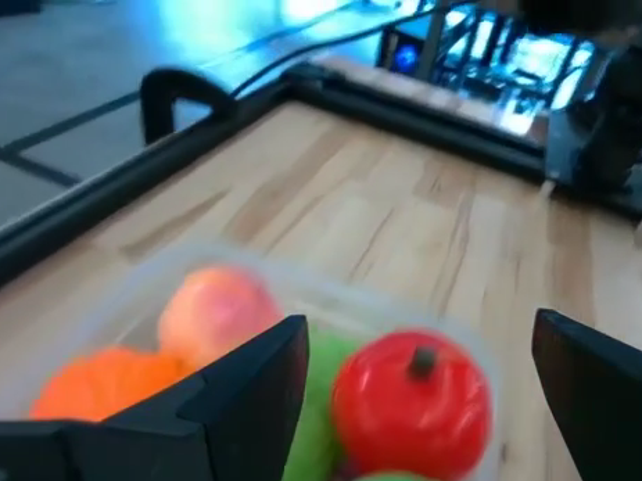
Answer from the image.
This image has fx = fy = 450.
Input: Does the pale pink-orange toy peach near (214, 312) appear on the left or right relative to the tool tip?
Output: Left.
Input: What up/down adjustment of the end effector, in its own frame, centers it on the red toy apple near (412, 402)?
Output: 38 mm down.
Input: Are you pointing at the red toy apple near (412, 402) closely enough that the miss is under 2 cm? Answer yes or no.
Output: No.
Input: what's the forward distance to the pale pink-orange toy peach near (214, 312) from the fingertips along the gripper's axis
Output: 64 mm.
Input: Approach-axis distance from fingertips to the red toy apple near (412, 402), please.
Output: 22 mm.
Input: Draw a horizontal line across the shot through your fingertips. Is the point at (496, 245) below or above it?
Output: Above.
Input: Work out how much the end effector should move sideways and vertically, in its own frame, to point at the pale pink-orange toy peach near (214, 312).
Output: 76 mm left; 28 mm down.
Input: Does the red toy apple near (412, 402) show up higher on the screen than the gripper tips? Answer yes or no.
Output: No.
